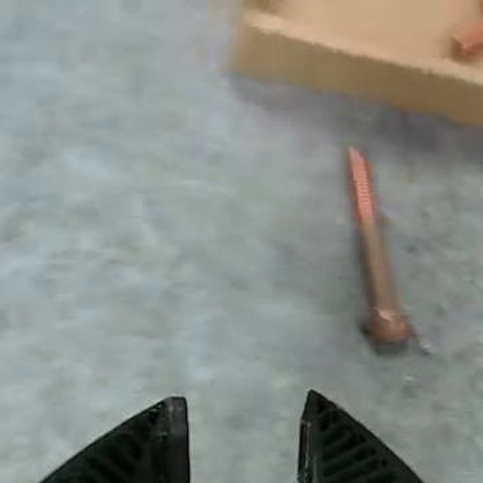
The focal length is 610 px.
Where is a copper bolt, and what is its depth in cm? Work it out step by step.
Pixel: (388, 328)
Opposite edges: (348, 178), (395, 349)
Apparent size = √((395 - 348)² + (349 - 178)²) = 177 px
Actual size ≈ 6.8 cm
Depth = focal length × actual size / apparent size = 610 × 6.8 / 177 = 23.4 cm
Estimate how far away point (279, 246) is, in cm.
23.1
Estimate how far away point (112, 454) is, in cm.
11.2
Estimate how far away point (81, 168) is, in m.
0.22
